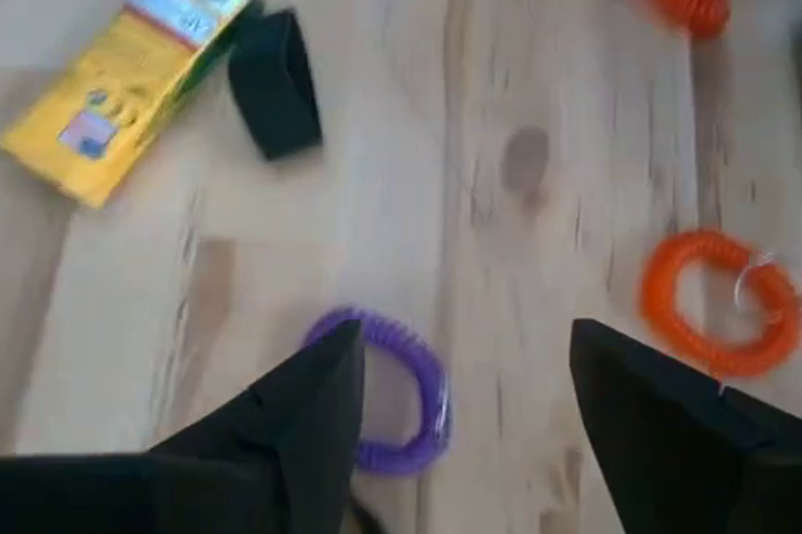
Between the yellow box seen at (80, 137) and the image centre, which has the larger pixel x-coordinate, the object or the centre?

the centre

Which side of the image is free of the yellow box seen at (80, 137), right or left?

right

